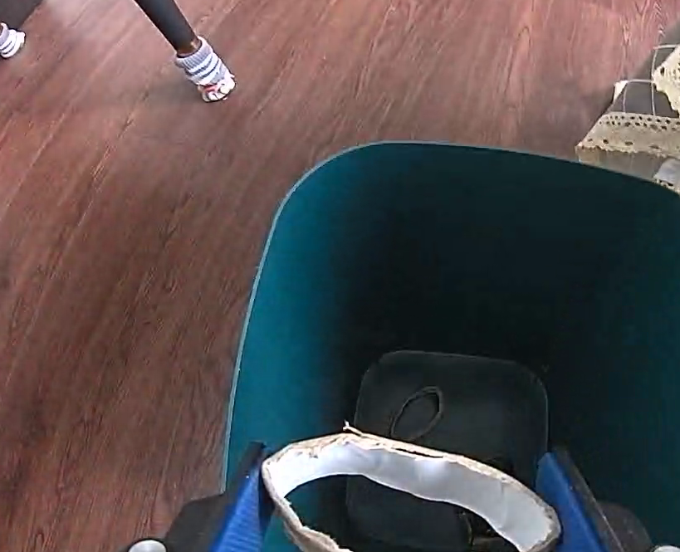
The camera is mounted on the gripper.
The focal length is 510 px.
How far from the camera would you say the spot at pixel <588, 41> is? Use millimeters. Approx. 643 mm.
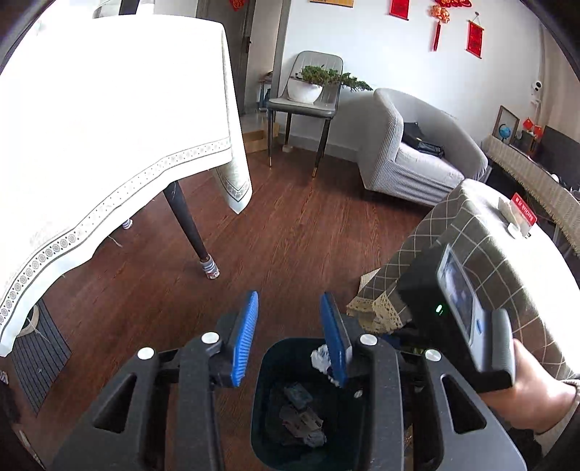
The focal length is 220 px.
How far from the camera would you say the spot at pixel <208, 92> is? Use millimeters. Approx. 299 mm.
